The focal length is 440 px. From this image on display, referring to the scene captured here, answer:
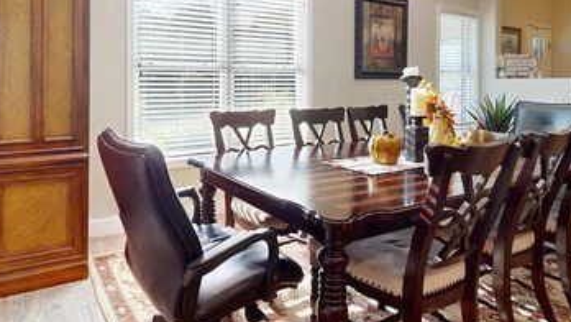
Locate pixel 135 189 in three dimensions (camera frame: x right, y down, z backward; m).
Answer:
(-0.49, 0.09, -1.37)

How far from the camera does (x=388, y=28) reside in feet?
17.3

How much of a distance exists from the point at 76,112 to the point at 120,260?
1.07 m

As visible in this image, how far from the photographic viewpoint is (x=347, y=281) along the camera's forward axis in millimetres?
1816

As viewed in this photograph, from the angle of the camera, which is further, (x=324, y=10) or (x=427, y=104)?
(x=324, y=10)

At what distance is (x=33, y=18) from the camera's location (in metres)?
2.22

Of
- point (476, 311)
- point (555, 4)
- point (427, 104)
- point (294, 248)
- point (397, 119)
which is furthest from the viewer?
point (555, 4)

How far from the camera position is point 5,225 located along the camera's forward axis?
2.22m

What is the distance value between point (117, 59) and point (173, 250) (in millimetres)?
2328

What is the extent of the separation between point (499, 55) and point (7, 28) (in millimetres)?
6389

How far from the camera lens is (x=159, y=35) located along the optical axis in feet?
11.4

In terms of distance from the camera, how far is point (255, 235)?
1552 millimetres

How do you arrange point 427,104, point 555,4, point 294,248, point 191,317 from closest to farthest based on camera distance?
point 191,317, point 427,104, point 294,248, point 555,4

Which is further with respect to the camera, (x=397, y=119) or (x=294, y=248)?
(x=397, y=119)

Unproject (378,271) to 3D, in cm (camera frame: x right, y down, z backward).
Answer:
(34, 42, -183)

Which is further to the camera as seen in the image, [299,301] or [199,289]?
[299,301]

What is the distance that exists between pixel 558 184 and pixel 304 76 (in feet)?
8.70

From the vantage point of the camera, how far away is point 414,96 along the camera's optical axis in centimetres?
262

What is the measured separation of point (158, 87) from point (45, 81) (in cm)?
128

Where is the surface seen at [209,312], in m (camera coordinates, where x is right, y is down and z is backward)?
(-0.27, 0.51, -1.50)

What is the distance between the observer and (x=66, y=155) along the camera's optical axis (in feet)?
7.88

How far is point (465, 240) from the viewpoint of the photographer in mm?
1832

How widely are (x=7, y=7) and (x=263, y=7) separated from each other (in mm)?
2487
